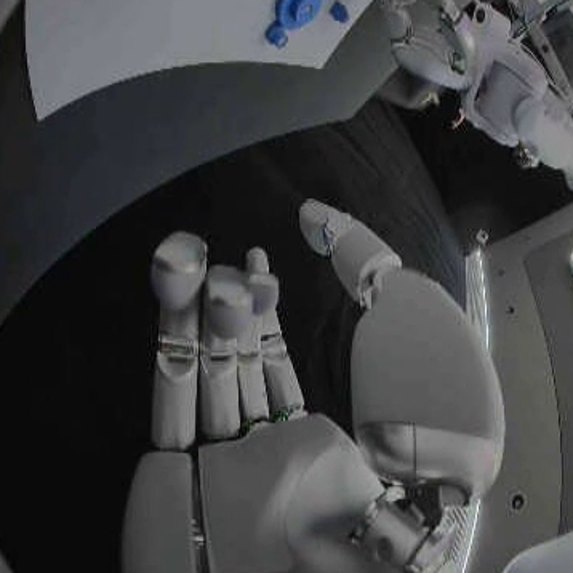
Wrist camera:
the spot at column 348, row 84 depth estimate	43.9 centimetres
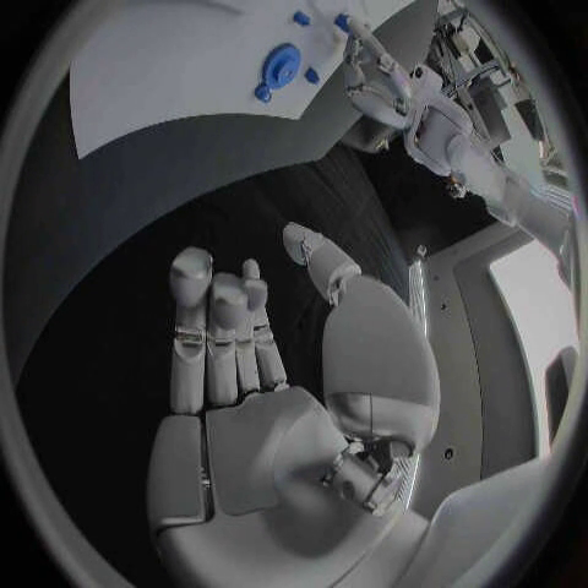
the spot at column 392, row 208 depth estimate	277.1 centimetres
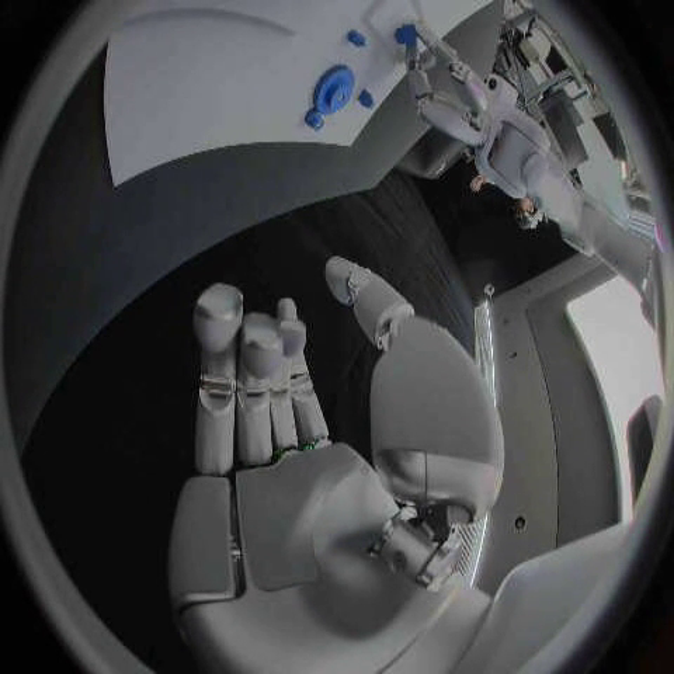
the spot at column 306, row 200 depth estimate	40.9 centimetres
